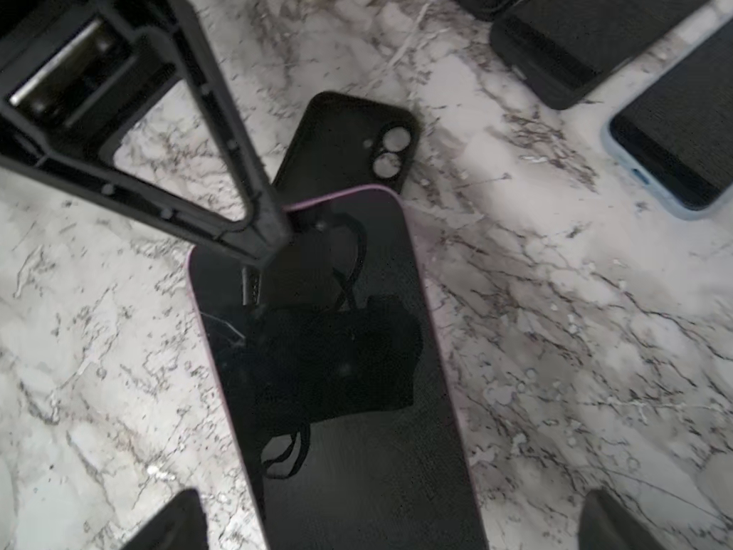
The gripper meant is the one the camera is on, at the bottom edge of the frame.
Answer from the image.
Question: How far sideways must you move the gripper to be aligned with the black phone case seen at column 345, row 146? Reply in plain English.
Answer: Seen from the wrist camera, the black phone case seen at column 345, row 146 is offset from the fingertips by 27 millimeters to the left.

